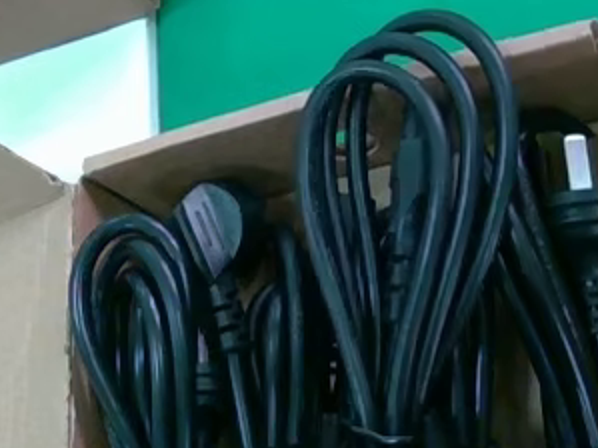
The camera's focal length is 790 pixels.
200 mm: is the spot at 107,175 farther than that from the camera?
yes
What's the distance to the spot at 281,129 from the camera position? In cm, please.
around 25 cm
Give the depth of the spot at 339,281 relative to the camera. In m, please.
around 0.17 m
